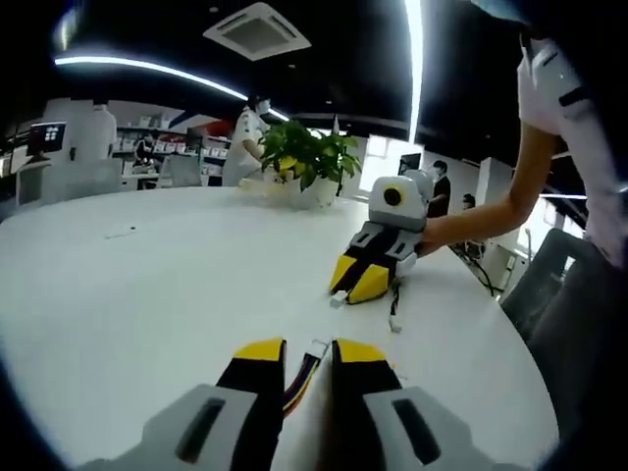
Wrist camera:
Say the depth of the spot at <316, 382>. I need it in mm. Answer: Depth: 101mm.
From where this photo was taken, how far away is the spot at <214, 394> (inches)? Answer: 2.1in, roughly.
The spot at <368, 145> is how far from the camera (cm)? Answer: Roughly 518.8cm from the viewpoint.
